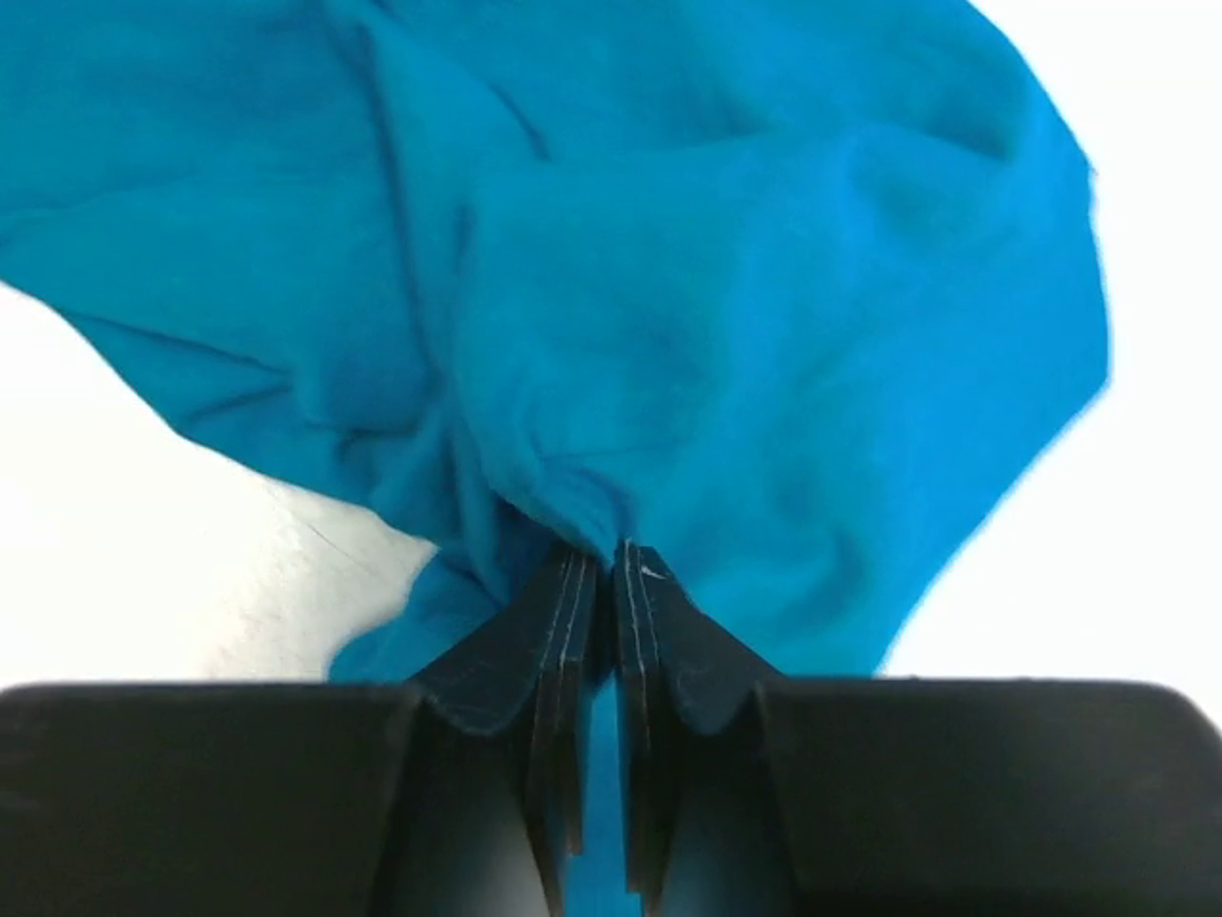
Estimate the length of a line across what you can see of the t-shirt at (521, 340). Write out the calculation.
Physical span ≈ 23.8 cm
Edges: (88, 340), (1108, 340)
Span in the image = 1108 - 88 = 1020 px
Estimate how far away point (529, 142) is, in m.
0.151
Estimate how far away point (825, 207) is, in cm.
14.9
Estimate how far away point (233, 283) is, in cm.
15.1
